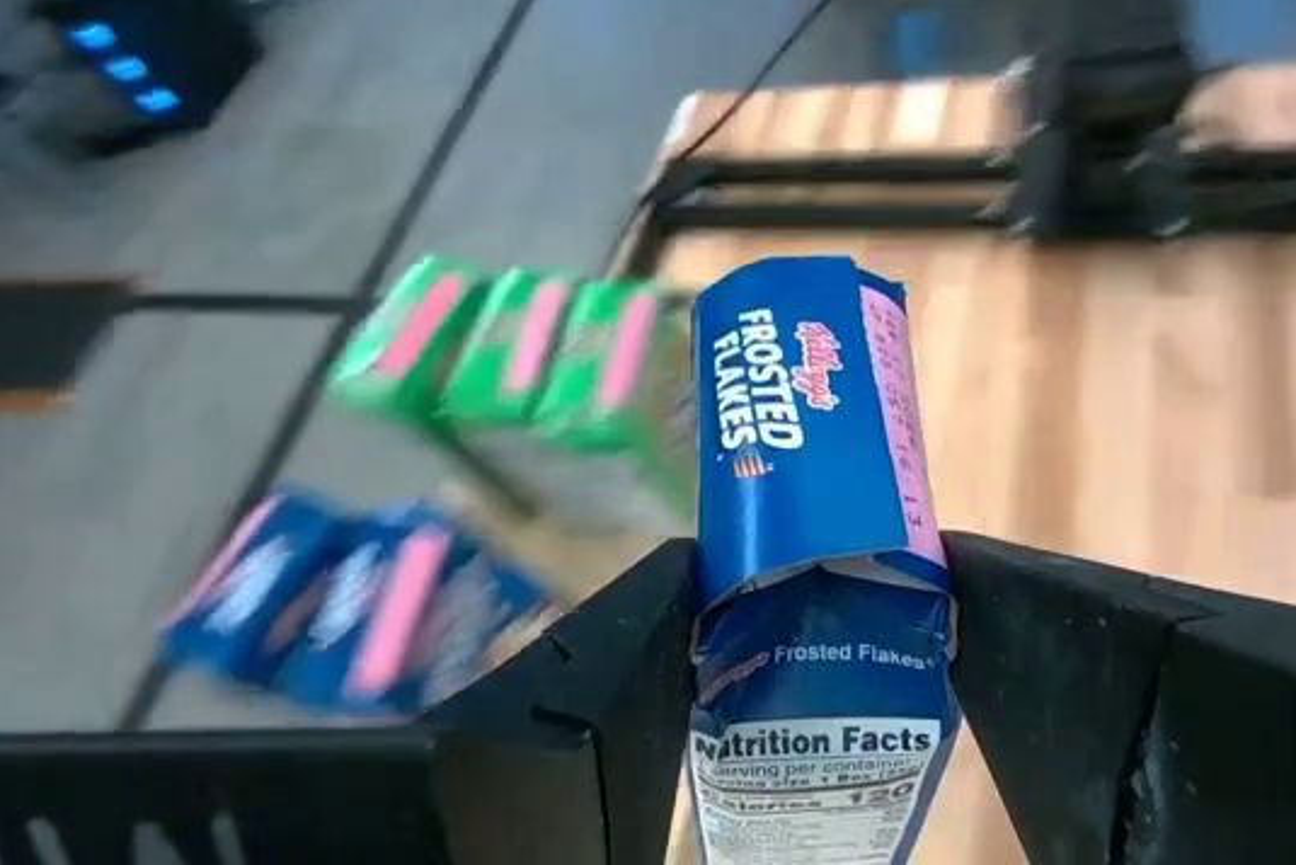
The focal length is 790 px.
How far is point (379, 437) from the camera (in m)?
1.87
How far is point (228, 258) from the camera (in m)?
2.42
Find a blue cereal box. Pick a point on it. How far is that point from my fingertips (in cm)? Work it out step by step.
Where the fingertips would meet: at (813, 572), depth ≈ 11.0 cm
Blue cereal box: at (827, 711), depth ≈ 9.7 cm
Ahead = object depth - fingertip depth = 9.7 - 11.0 = -1.3 cm
Right of the fingertips ≈ 0.1 cm
Down from the fingertips ≈ 1.5 cm
Straight-line distance = sqrt(ahead^2 + right^2 + down^2) = sqrt((-1.3)^2 + 0.1^2 + 1.5^2) = 2.0 cm
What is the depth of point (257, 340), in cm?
217.8
